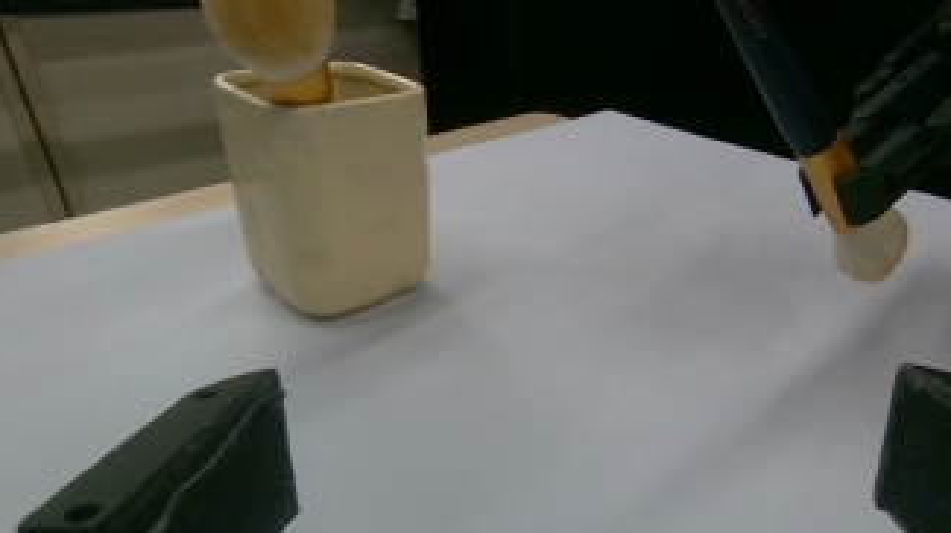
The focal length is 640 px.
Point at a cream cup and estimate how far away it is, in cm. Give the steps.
Location: (323, 188)
Edges: (318, 75), (339, 315)
Size in the image = sqrt((339 - 318)**2 + (315 - 75)**2) = 241 px
Physical size ~ 11.4 cm
Distance from the camera = focal length * physical size / size in the image = 640 * 11.4 / 241 = 30.3 cm
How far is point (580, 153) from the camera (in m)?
0.58
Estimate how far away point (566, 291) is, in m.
0.37
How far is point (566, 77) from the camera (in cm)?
135.9
